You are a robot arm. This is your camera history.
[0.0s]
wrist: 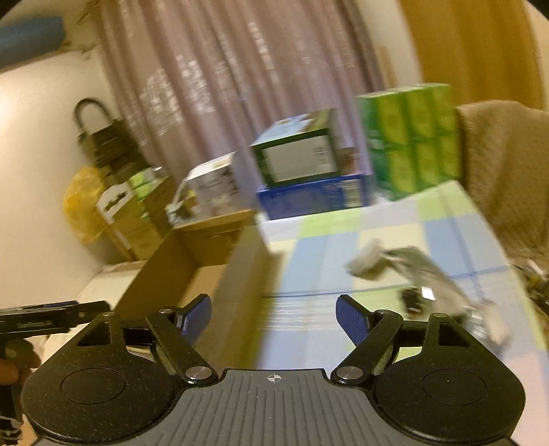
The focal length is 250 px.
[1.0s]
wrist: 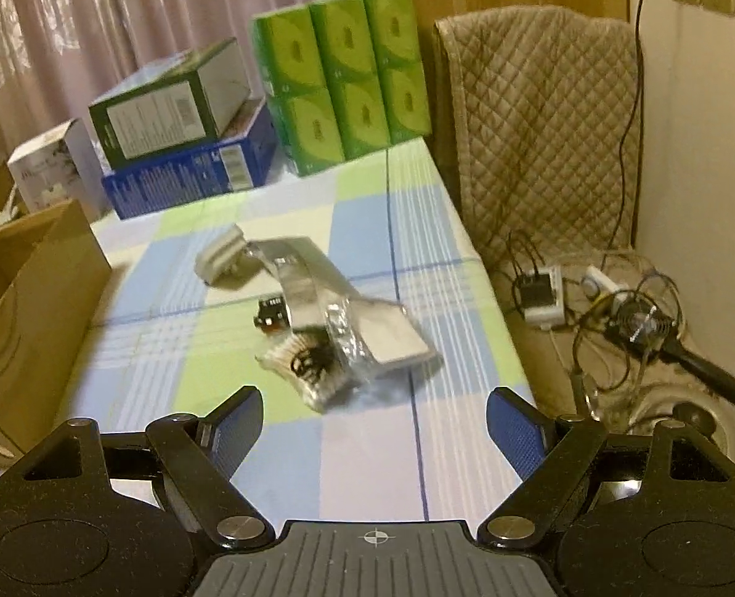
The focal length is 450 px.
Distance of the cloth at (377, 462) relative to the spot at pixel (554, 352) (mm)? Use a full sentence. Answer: The distance of the spot at pixel (554, 352) from the cloth at (377, 462) is about 537mm.
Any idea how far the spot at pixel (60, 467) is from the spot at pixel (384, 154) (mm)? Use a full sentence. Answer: The spot at pixel (60, 467) and the spot at pixel (384, 154) are 710mm apart.
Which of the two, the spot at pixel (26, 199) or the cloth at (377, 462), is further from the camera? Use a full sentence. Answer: Checking the spot at pixel (26, 199) against the cloth at (377, 462), the farther from the camera turns out to be the spot at pixel (26, 199).
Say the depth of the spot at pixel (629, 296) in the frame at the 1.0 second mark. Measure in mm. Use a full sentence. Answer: From where the picture was taken, the spot at pixel (629, 296) in the frame at the 1.0 second mark is about 773mm away.
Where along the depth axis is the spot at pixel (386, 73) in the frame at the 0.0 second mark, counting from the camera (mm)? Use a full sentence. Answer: The camera is separated from the spot at pixel (386, 73) in the frame at the 0.0 second mark by 829mm.
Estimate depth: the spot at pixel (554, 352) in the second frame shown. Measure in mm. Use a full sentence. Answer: Measured from the camera, the spot at pixel (554, 352) in the second frame shown is 759mm away.
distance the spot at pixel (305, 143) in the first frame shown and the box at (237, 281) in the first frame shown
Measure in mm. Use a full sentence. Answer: The straight-line distance between the spot at pixel (305, 143) in the first frame shown and the box at (237, 281) in the first frame shown is 349mm.
